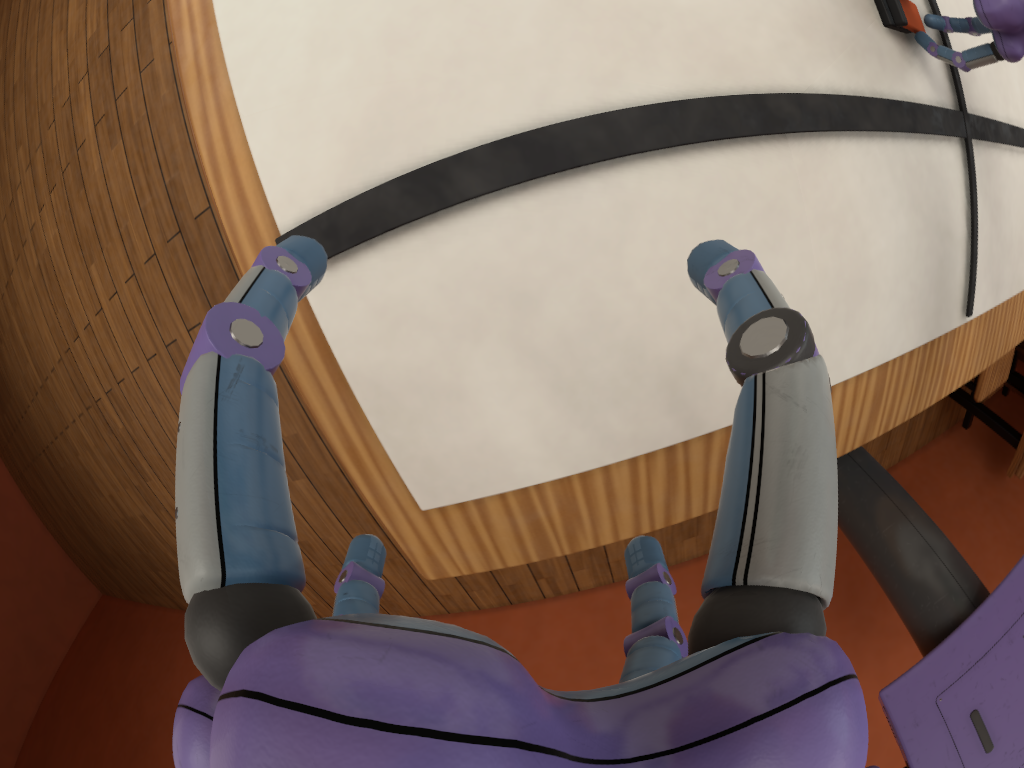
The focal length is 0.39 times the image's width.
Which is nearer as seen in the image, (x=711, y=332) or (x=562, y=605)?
(x=711, y=332)

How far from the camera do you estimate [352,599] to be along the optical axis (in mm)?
152

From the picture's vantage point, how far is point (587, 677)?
1.372 m

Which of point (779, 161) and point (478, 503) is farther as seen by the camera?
point (478, 503)

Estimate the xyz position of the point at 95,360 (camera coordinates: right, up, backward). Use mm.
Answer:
(-2099, 118, -1198)

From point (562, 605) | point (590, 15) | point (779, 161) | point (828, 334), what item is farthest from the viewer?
point (562, 605)

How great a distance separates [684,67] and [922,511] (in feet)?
2.495

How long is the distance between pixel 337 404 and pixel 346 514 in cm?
138.6

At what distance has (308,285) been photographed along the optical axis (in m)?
0.109

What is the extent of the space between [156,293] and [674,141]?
1747 mm

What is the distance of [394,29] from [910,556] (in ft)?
3.071

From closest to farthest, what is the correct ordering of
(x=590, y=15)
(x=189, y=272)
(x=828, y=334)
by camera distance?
1. (x=590, y=15)
2. (x=828, y=334)
3. (x=189, y=272)

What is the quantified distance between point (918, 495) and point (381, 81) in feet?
8.907

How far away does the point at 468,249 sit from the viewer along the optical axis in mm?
318

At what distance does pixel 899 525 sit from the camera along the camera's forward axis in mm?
402

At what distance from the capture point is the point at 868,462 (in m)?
0.531

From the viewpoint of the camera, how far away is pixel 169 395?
1.288 meters

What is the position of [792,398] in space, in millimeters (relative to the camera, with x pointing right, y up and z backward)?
(52, -3, -61)

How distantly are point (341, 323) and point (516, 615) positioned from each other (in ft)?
6.251

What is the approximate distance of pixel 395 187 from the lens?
0.282 m

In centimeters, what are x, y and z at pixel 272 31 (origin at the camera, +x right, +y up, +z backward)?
(-22.0, 32.4, -21.2)

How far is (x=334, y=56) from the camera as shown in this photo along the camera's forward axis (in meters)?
0.233

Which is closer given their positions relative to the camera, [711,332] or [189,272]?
[711,332]
